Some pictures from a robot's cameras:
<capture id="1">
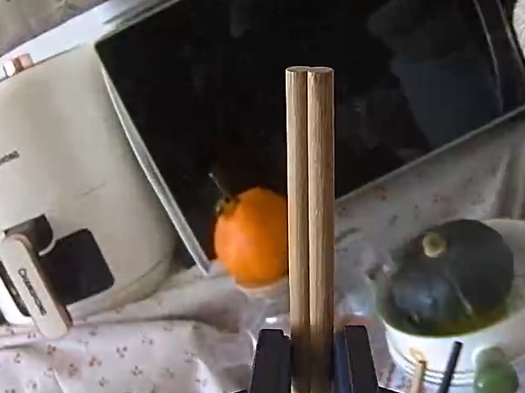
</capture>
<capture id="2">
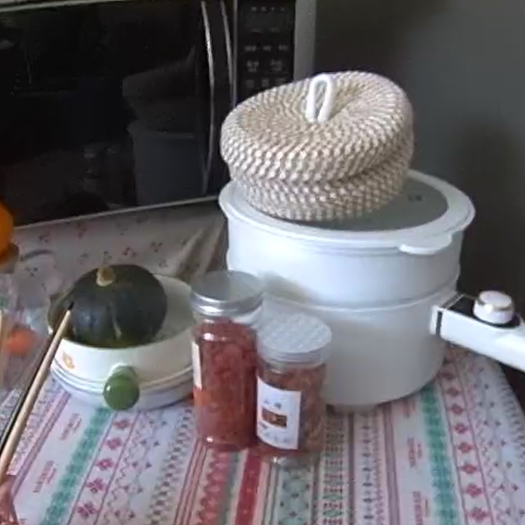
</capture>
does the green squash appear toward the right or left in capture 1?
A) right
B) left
A
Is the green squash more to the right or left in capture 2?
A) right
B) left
B
